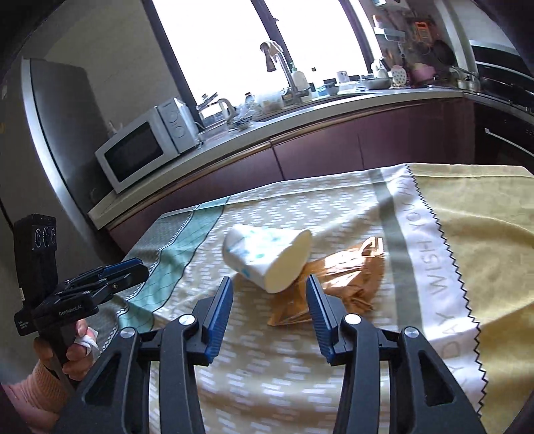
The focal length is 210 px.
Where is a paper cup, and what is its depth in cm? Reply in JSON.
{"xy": [269, 256], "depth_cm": 17.7}
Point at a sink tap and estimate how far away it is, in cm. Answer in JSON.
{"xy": [275, 56], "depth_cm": 73.8}
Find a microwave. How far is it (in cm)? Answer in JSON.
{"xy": [166, 131], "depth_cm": 68.6}
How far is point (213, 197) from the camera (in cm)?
68.9
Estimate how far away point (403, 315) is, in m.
0.132
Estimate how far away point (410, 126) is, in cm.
69.9
